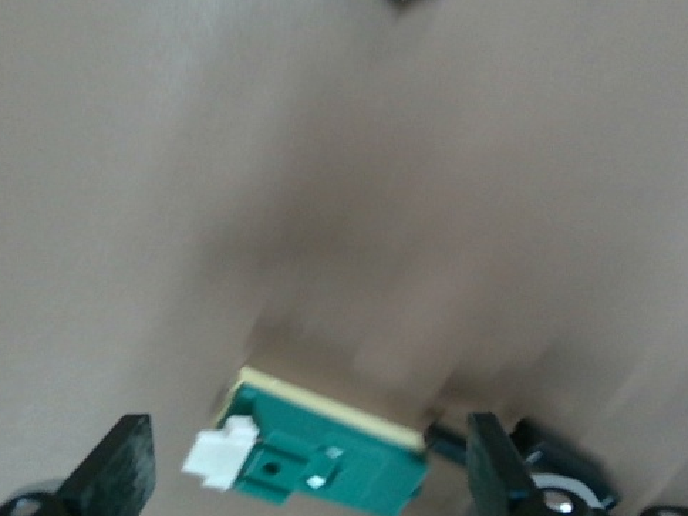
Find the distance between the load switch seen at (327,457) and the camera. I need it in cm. 29.9 cm
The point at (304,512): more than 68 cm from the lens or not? no
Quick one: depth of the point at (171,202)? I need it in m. 0.273 m
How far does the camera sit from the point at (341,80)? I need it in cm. 26.0 cm
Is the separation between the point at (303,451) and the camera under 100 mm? no
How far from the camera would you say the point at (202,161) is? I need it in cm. 26.7 cm
